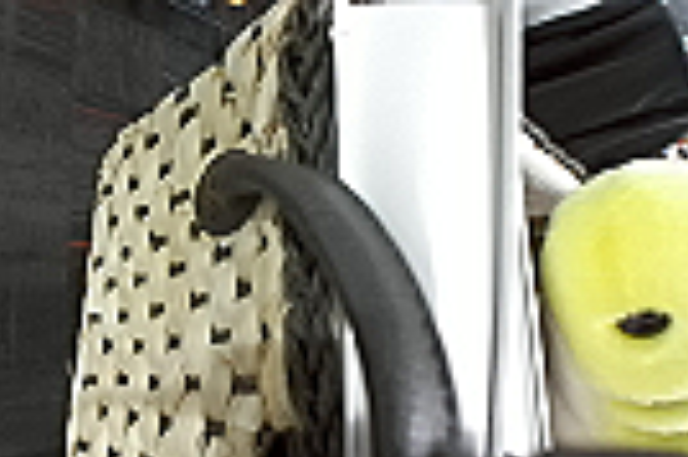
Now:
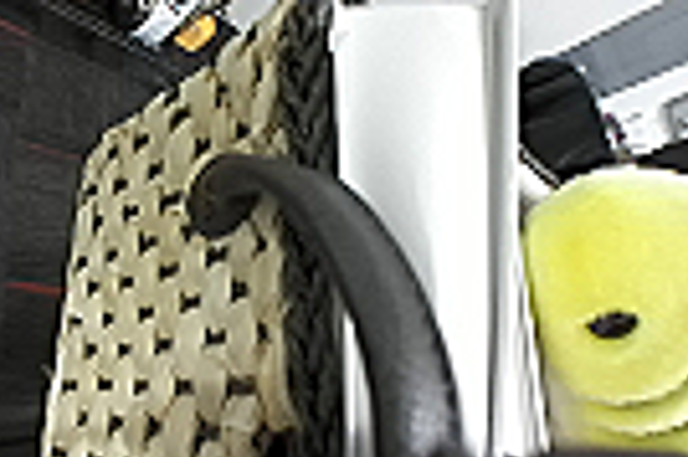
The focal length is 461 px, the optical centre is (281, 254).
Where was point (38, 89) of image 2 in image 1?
[89, 52]
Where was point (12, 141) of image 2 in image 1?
[68, 105]
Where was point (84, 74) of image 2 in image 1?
[132, 33]
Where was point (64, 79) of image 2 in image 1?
[113, 40]
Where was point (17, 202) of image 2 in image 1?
[75, 165]
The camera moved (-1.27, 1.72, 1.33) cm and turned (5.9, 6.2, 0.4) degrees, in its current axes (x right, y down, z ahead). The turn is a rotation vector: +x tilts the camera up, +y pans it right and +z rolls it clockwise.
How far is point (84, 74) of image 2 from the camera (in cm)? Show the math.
In image 1: (132, 33)
Lens distortion: small
With the camera's turn undone = (132, 33) rotated by (-5.9, -6.2, -0.4) degrees = (81, 82)
Parallax in y = 82 − 74 = 8 px, too small to triangulate
Depth by eye ≈ 115.2 cm
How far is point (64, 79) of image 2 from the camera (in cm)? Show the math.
In image 1: (113, 40)
Lens distortion: small
With the camera's turn undone = (113, 40) rotated by (-5.9, -6.2, -0.4) degrees = (61, 88)
Parallax in y = 88 − 79 = 9 px, too small to triangulate
Depth by eye ≈ 110.3 cm
